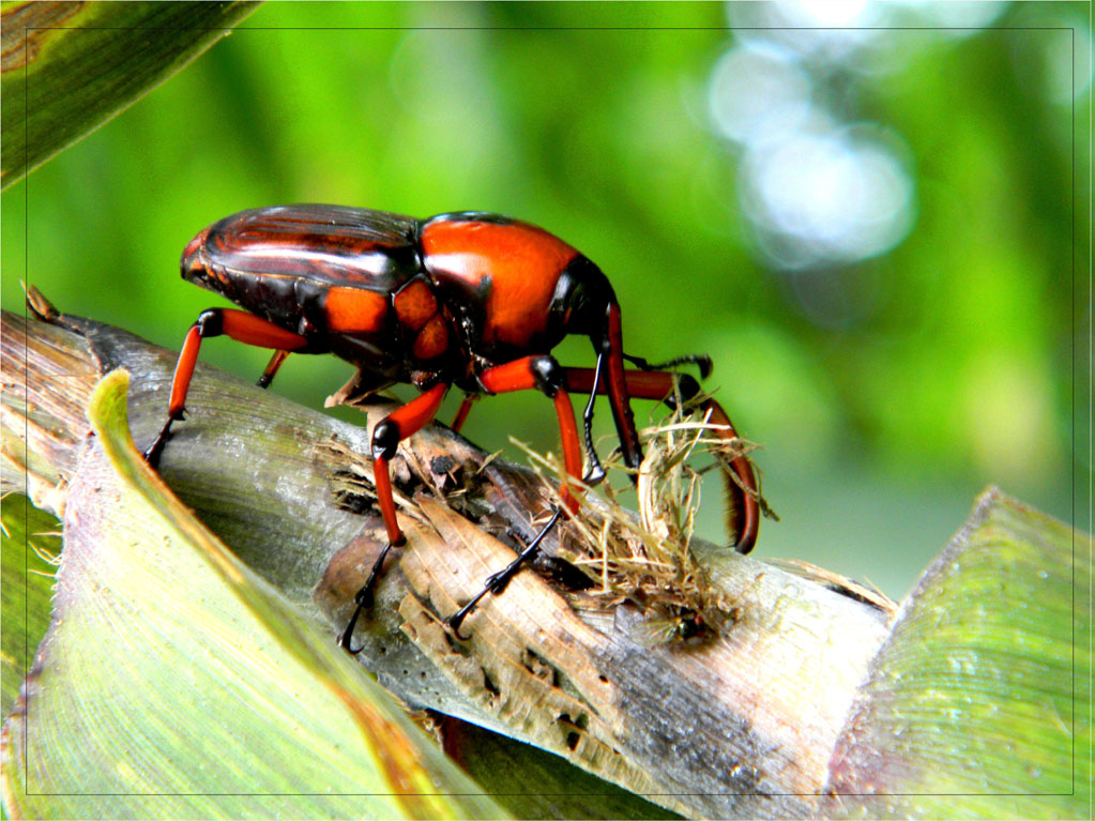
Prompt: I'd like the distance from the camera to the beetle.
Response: 68 mm.

